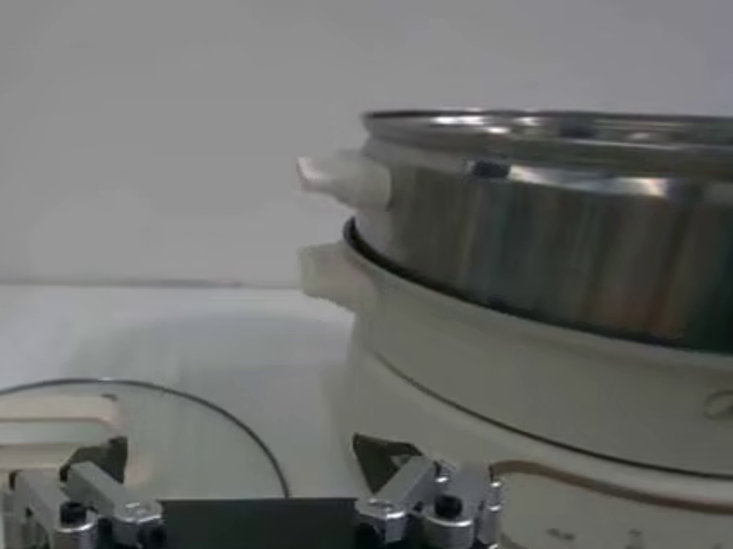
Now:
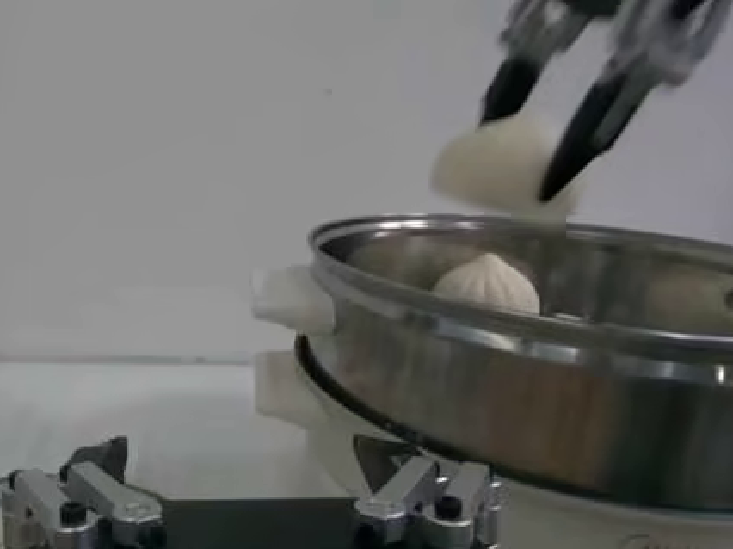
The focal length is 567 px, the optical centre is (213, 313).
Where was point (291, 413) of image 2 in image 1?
[340, 295]
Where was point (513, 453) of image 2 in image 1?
[588, 306]
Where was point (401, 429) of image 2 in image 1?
[467, 294]
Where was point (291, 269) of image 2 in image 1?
[342, 151]
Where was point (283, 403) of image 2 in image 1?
[331, 285]
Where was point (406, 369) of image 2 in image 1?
[471, 226]
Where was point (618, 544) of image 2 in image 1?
[701, 403]
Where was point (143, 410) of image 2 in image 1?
[180, 327]
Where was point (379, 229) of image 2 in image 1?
[435, 122]
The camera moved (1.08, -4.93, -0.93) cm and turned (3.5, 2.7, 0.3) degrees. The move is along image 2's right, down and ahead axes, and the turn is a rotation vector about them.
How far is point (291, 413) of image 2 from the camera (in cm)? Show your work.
Match in image 1: (340, 295)
Lens distortion: small
Without the rotation = (340, 295) rotated by (-3.5, -2.7, -0.3) degrees = (312, 329)
Shift in y = 329 - 413 = -84 px
Pixels from centre = 329 - 313 = 16 px
Depth = (focal length · move down - pixels from centre · move ahead) / shift = (567 · (-4.93) - 16 · (-0.93)) / (-84) = (-2795.31 - (-14.88)) / (-84) = -2780.43 / (-84) = 33.1 cm
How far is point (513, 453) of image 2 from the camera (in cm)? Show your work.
Match in image 1: (588, 306)
Lens distortion: small
Without the rotation = (588, 306) rotated by (-3.5, -2.7, -0.3) degrees = (551, 339)
Shift in y = 339 - 453 = -114 px
Pixels from centre = 339 - 313 = 26 px
Depth = (focal length · move down - pixels from centre · move ahead) / shift = (567 · (-4.93) - 26 · (-0.93)) / (-114) = (-2795.31 - (-24.18)) / (-114) = -2771.13 / (-114) = 24.3 cm
